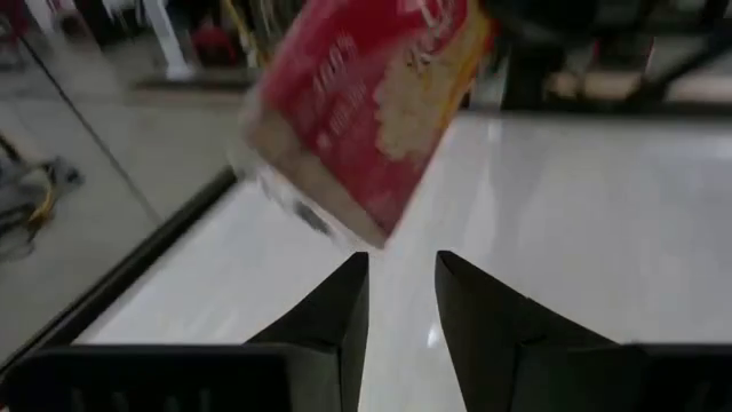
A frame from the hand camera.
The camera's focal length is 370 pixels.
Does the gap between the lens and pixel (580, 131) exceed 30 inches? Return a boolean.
false
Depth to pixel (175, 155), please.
261 centimeters
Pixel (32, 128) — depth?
329 centimeters
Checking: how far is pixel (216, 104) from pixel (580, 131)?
332 centimeters
